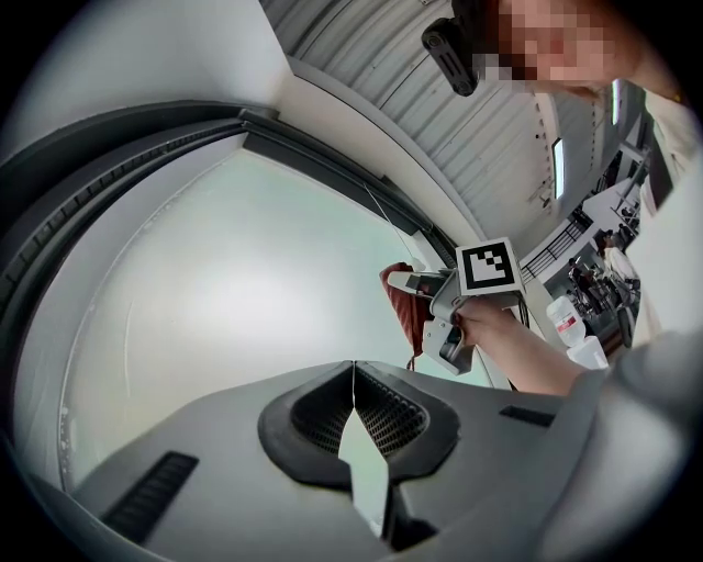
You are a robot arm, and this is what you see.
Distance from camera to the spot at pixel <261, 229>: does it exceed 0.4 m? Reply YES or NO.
NO
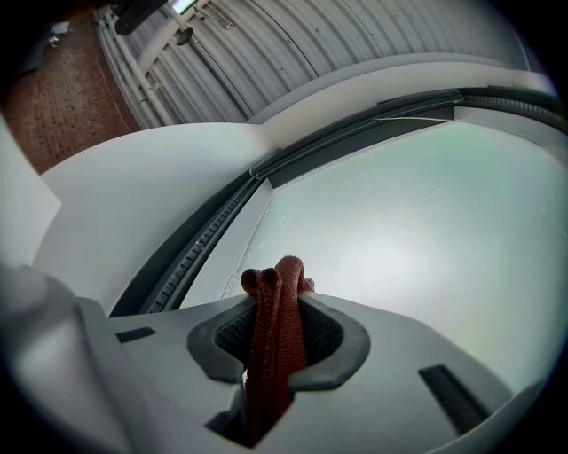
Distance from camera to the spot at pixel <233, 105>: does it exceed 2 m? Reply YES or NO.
NO
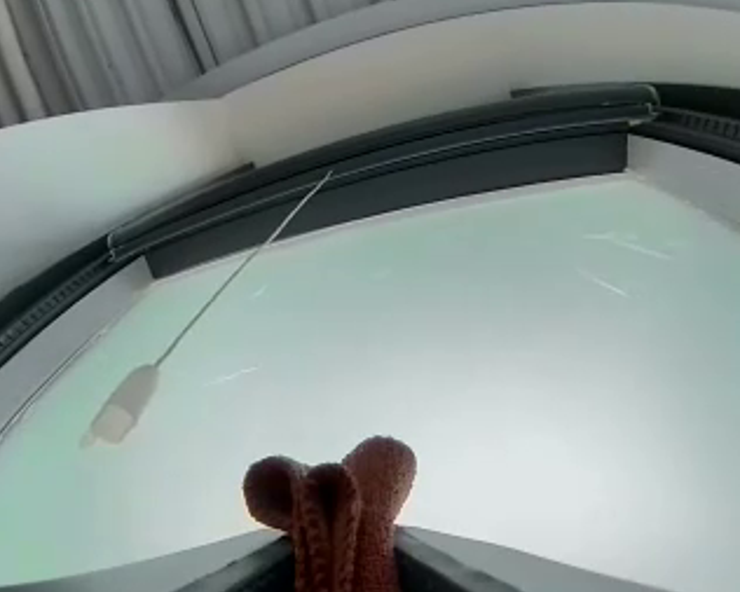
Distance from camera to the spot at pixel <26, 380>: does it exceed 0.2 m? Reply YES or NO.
YES
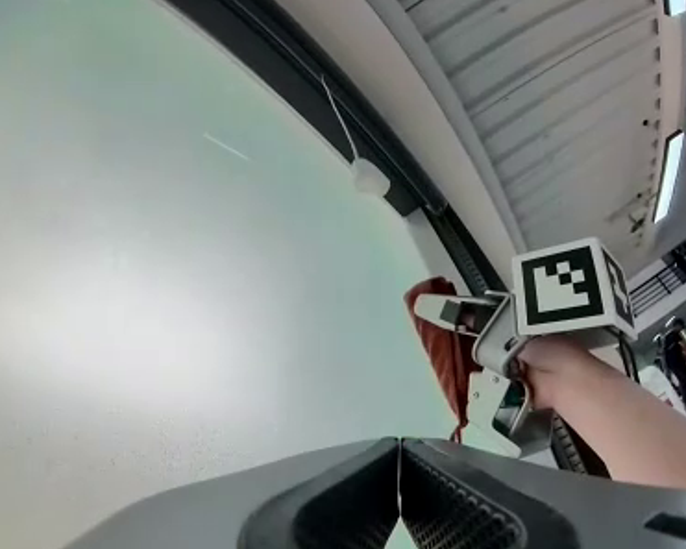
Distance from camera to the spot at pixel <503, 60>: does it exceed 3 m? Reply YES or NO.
NO
